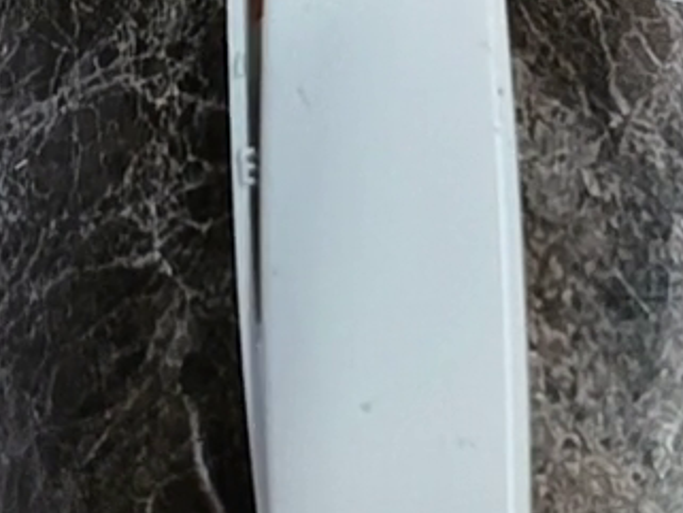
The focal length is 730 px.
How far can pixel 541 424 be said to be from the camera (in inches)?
3.91

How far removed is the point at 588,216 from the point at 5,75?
0.325 feet

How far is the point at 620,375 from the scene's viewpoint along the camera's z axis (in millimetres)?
98

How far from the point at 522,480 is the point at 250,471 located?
45mm

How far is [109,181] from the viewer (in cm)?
11.1

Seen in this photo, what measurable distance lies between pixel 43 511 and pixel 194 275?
4.7cm

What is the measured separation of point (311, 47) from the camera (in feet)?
0.262

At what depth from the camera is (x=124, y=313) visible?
10.9 centimetres

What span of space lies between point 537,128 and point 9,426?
96 mm

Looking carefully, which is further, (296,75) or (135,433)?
(135,433)

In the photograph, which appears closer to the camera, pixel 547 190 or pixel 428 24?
pixel 428 24

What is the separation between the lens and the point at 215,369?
106 millimetres

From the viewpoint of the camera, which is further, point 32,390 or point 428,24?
point 32,390

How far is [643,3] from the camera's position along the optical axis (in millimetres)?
102

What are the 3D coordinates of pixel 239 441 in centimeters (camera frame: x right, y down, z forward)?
(-1.5, 2.7, 10.5)

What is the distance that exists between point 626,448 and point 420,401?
40mm

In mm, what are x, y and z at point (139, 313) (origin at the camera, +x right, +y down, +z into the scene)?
(-31, 9, 109)

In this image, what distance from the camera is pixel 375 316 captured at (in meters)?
0.078

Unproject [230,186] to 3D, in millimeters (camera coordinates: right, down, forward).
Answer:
(-17, -10, 108)

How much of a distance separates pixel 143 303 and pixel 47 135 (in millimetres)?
33

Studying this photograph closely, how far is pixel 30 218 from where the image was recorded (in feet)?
0.370
